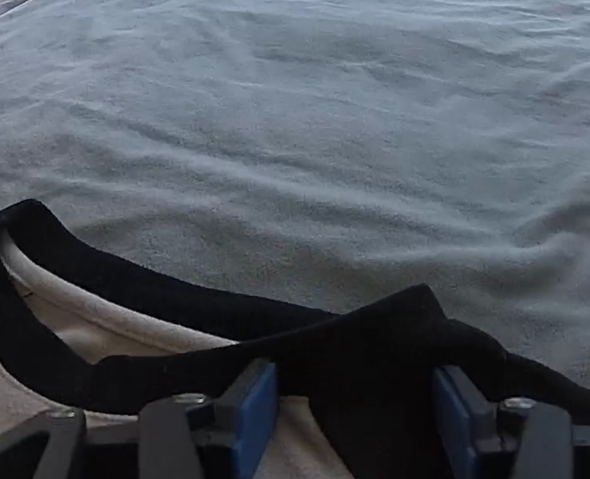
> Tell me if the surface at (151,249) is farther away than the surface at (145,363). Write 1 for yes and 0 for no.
1
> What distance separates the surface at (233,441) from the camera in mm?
91 mm
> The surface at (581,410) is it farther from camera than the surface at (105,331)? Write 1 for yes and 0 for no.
0
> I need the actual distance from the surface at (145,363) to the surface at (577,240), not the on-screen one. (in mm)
159 mm
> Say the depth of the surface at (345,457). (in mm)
136 mm
